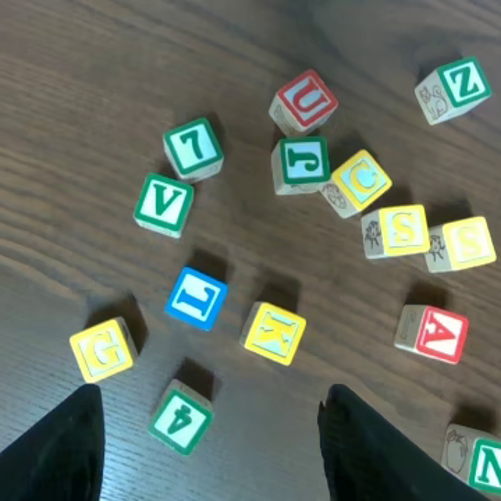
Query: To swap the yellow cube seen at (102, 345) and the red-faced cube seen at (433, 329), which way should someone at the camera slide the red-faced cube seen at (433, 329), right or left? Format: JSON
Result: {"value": "left"}
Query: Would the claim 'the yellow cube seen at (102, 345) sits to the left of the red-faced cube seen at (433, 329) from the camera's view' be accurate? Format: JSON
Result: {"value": "yes"}
